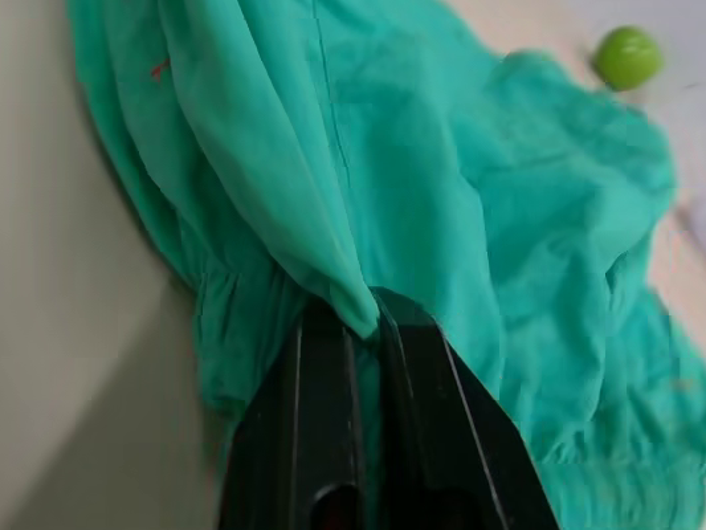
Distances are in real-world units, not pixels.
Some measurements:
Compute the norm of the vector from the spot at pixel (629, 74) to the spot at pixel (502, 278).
About 50.8 centimetres.

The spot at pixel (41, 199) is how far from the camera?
About 9.8 centimetres.

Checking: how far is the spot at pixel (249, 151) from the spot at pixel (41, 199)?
About 4.7 centimetres.

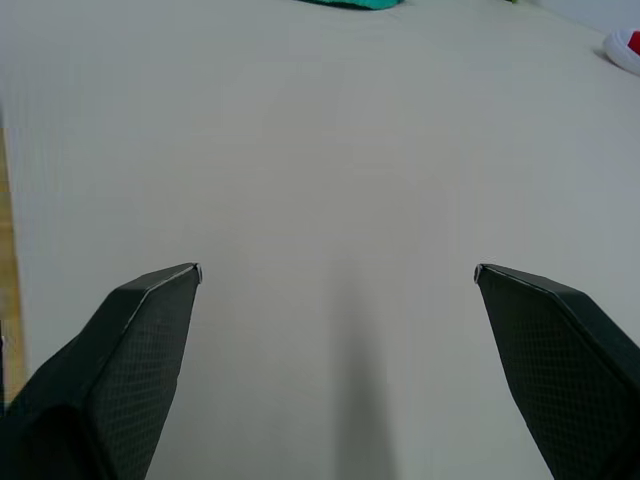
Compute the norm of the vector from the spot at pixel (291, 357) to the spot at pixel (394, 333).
About 4.1 centimetres.

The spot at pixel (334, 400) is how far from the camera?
About 13.0 centimetres.

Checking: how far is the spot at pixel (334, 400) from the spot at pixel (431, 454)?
About 3.4 centimetres.

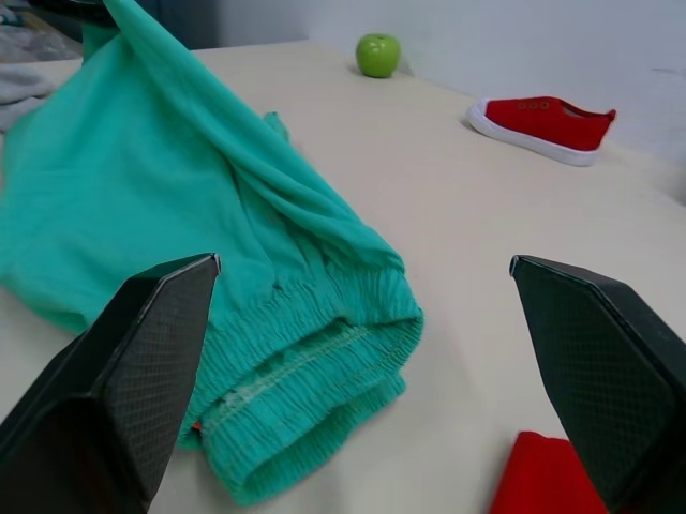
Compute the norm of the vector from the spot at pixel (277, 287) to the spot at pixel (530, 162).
About 41.5 centimetres.

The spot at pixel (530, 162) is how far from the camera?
About 50.3 centimetres.

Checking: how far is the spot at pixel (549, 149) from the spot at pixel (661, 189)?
About 12.6 centimetres.

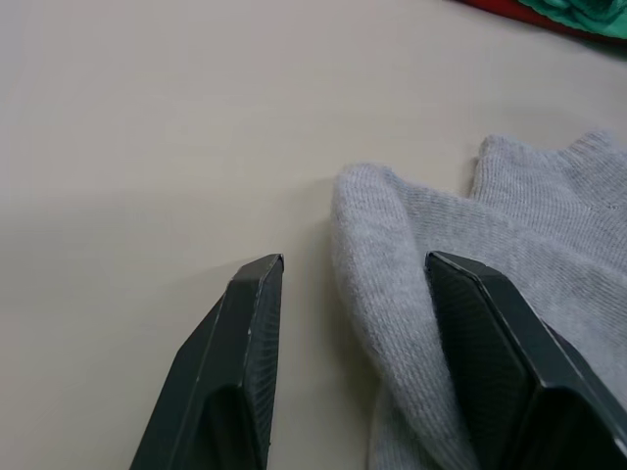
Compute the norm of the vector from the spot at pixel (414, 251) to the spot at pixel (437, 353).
About 2.5 centimetres.

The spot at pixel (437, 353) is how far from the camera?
About 7.3 centimetres.

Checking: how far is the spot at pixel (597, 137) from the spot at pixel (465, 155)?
About 5.1 centimetres.

